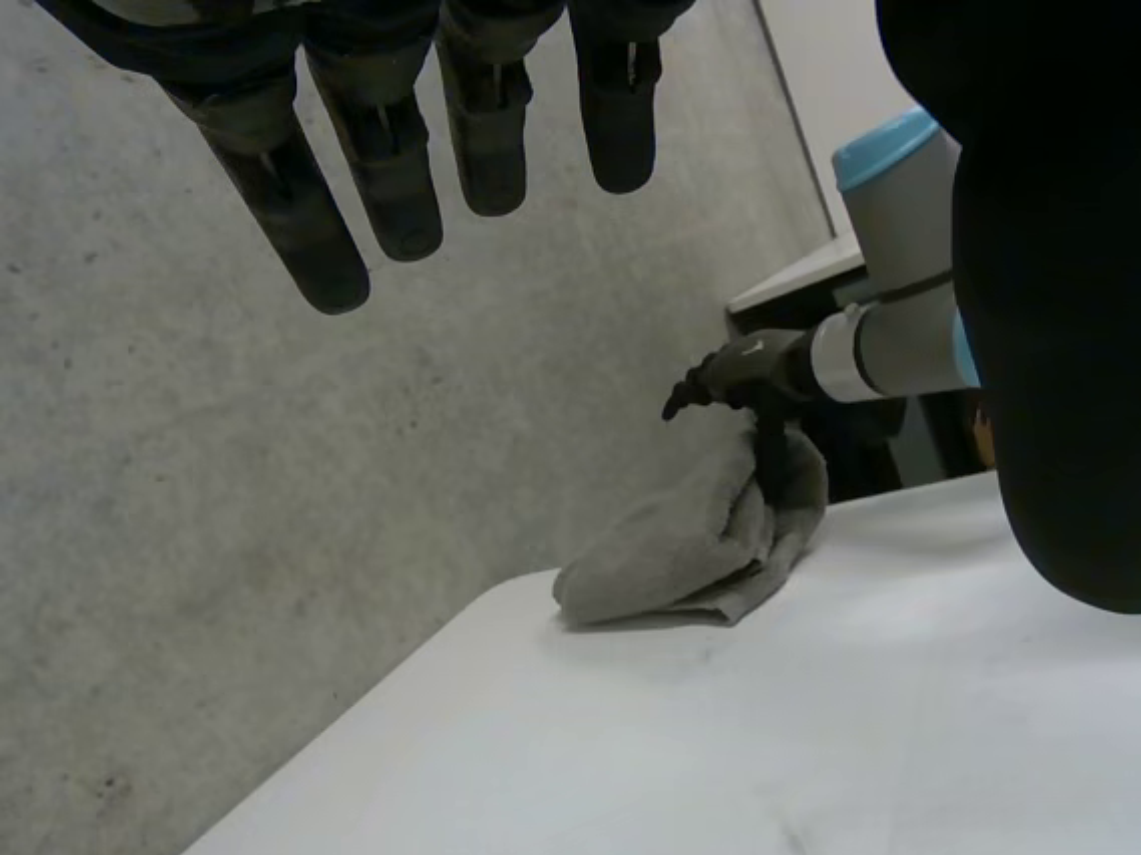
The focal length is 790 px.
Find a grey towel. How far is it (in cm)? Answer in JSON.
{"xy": [702, 546], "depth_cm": 58.6}
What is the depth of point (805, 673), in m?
0.476
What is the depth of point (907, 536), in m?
0.597
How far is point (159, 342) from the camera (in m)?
0.666
